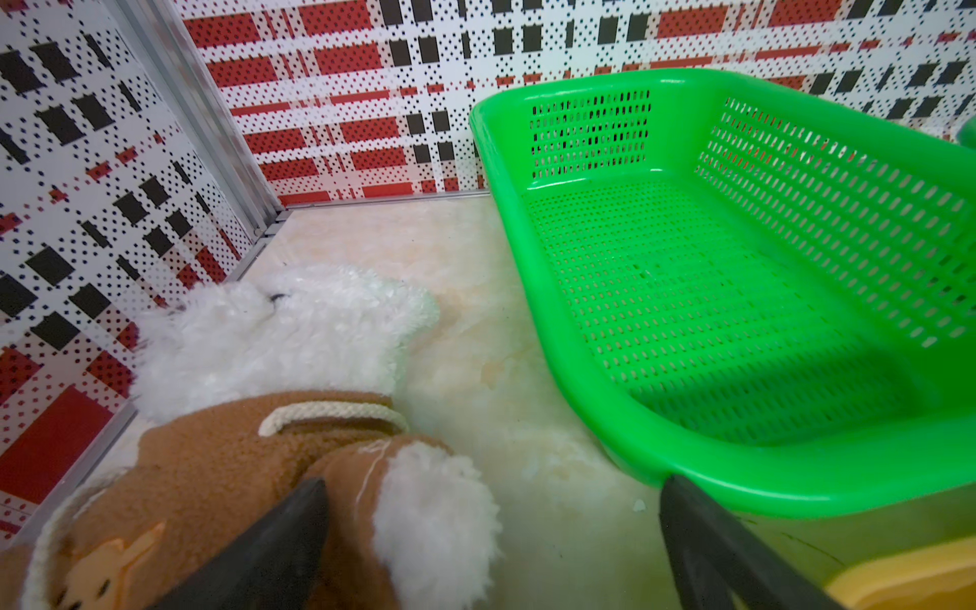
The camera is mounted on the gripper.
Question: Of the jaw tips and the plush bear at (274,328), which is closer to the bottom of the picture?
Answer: the jaw tips

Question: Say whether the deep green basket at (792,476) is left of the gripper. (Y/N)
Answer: N

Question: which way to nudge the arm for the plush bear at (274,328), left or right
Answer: left

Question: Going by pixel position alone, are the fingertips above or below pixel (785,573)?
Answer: above

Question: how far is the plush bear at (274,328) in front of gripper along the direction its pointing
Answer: approximately 2.7 inches

